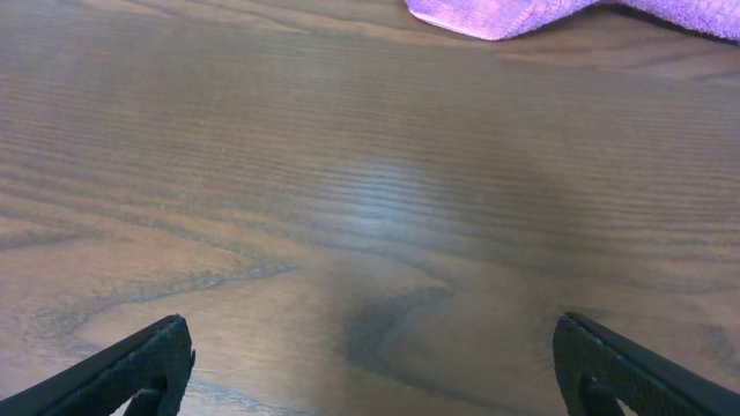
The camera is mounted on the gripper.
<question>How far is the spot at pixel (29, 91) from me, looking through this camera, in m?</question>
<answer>0.241 meters</answer>
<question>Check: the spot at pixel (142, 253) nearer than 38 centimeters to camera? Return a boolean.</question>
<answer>true</answer>
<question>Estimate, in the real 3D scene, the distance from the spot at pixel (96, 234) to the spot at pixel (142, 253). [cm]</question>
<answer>2.9 centimeters</answer>
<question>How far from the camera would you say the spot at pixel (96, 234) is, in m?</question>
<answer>0.196 meters</answer>
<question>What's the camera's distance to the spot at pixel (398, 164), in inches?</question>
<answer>8.8 inches</answer>
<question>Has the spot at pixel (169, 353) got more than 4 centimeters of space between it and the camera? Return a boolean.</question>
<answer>true</answer>
